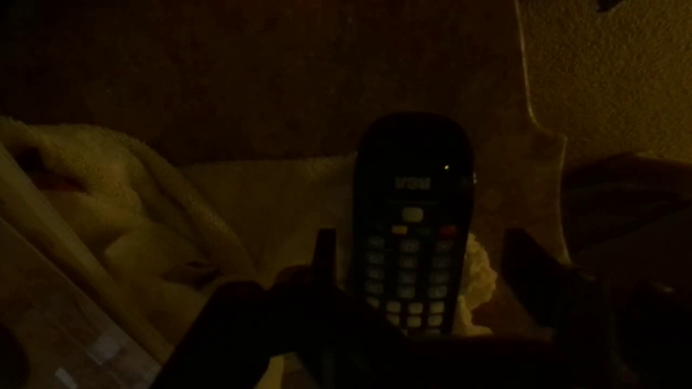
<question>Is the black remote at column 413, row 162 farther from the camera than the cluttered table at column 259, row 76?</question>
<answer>no</answer>
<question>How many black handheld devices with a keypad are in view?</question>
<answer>There is one.</answer>
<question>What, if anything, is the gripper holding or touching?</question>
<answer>Its dark fingers are on either side of the black device with buttons, but it's too dark to tell whether they touch anything.</answer>
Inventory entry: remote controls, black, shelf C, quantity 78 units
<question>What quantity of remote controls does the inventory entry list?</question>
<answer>78 units</answer>
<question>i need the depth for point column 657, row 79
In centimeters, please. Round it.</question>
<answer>~66 cm</answer>
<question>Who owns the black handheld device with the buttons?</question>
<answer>I can't tell from the photo who owns it.</answer>
